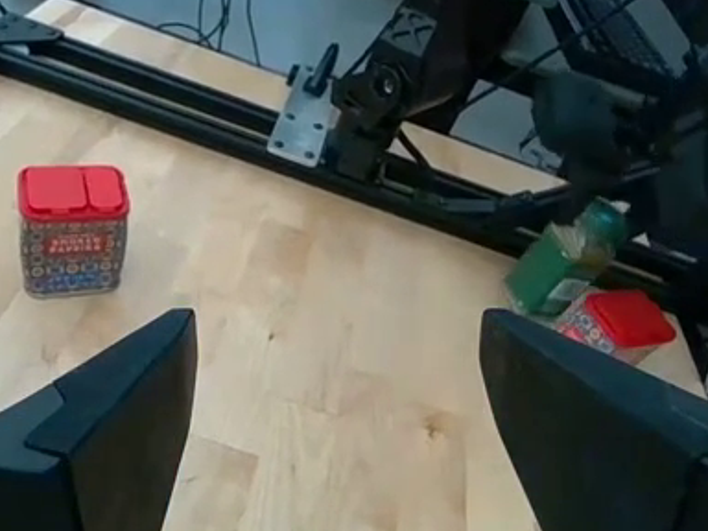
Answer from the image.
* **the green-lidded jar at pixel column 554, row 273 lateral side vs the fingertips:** right
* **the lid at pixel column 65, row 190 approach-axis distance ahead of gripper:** 26 centimetres
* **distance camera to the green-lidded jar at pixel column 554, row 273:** 47 centimetres
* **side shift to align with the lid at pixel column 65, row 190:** left: 15 centimetres
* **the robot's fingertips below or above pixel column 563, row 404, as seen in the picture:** above
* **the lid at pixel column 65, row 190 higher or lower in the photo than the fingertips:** higher
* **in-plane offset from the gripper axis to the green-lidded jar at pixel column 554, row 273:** right: 20 centimetres and down: 13 centimetres
